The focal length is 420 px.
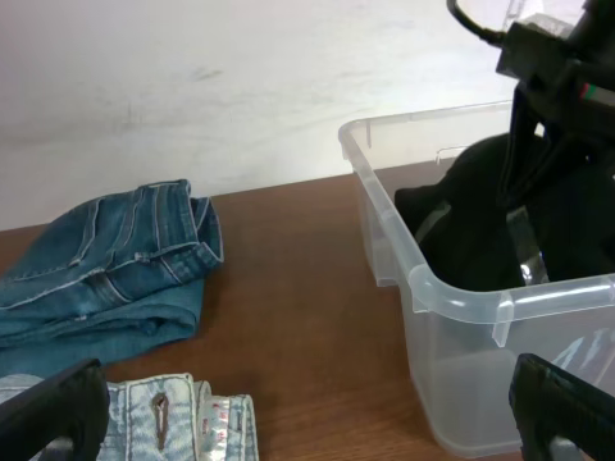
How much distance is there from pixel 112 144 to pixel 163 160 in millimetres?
69

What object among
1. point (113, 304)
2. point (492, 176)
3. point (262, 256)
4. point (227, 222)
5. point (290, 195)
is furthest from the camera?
point (290, 195)

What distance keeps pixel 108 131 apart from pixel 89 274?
27.7cm

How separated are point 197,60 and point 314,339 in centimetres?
39.0

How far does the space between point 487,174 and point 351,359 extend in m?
0.168

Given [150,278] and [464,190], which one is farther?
[150,278]

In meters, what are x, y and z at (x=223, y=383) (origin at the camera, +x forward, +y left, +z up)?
(0.314, 0.063, -0.116)

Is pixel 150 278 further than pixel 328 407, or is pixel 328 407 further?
pixel 150 278

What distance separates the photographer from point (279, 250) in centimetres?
47.0

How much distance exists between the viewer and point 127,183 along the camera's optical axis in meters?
0.594

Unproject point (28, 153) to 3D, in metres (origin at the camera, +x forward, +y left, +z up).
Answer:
(0.559, 0.374, 0.104)

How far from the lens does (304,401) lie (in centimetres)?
29.2

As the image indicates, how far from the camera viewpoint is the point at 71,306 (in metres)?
0.340

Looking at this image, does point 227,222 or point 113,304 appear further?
point 227,222

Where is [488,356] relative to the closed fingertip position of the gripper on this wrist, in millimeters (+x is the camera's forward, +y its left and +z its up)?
(94, -83, -24)

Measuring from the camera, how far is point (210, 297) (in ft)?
1.339

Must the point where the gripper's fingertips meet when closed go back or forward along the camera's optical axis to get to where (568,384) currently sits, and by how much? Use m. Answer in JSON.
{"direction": "back", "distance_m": 0.020}

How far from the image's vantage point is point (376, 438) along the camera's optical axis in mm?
261

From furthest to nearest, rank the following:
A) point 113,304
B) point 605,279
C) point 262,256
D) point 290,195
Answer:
1. point 290,195
2. point 262,256
3. point 113,304
4. point 605,279

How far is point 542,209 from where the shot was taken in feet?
0.795

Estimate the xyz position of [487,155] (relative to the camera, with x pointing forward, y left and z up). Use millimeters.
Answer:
(284, -124, 52)

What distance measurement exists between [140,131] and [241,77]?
6.12 inches

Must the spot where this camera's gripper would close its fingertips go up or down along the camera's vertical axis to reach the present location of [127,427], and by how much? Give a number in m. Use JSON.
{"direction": "down", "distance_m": 0.078}

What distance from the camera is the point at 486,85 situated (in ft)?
1.964

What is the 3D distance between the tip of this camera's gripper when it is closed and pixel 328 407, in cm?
21.0

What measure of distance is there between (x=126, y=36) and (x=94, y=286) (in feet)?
1.085

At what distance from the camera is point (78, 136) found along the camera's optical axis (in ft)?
1.828
